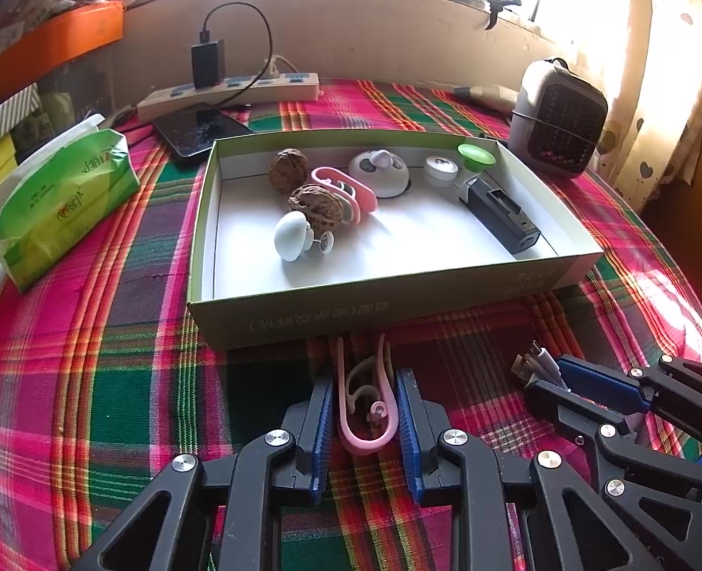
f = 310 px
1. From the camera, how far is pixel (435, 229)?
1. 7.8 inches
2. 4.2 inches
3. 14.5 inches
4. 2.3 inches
1. 7.8 inches
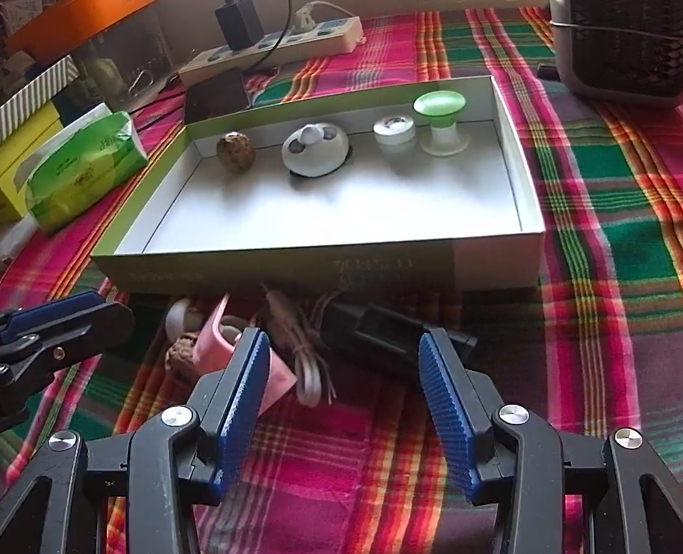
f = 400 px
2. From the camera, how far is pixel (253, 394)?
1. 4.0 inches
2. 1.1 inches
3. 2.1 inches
1. 4.0 inches
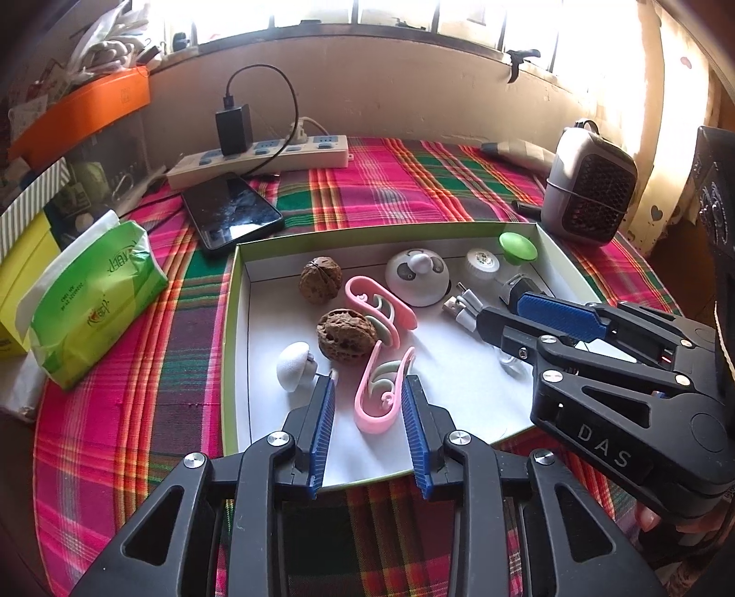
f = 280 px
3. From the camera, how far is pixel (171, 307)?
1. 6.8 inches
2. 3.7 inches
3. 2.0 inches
1. 6.8 inches
